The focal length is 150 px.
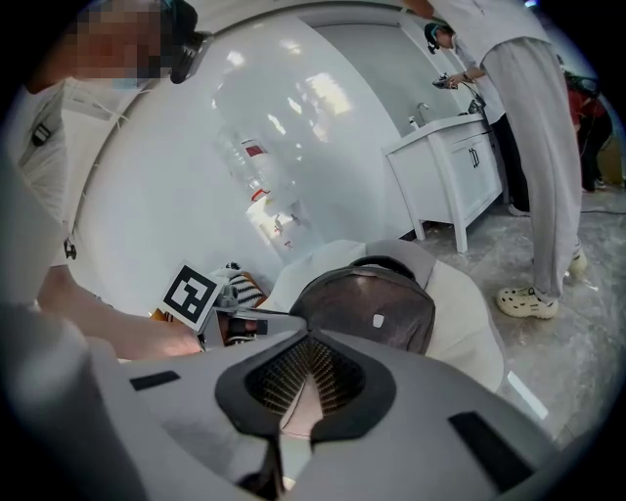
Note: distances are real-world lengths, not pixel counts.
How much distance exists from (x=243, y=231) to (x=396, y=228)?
1.214 metres

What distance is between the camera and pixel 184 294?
0.438 ft

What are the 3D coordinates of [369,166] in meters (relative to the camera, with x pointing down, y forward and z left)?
(-0.664, 0.968, -0.416)

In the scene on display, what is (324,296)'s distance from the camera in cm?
21.6

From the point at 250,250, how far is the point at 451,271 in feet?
3.705

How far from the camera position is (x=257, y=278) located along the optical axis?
1116 millimetres

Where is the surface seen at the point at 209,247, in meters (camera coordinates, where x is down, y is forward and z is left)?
(-0.067, 0.993, 0.790)

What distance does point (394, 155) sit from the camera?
0.870 m

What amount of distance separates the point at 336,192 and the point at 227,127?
813 mm

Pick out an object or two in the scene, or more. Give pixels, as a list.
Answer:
- white padded seat (466, 324)
- white cabinet (445, 166)

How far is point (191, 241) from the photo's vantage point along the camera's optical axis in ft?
3.143

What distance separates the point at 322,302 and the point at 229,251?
3.414 feet

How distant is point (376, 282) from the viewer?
215 millimetres

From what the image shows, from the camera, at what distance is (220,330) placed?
140 millimetres

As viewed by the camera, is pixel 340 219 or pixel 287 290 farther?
pixel 340 219

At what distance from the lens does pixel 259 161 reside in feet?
2.168

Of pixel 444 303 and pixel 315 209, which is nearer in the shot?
pixel 444 303

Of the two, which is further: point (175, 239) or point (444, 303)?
point (175, 239)
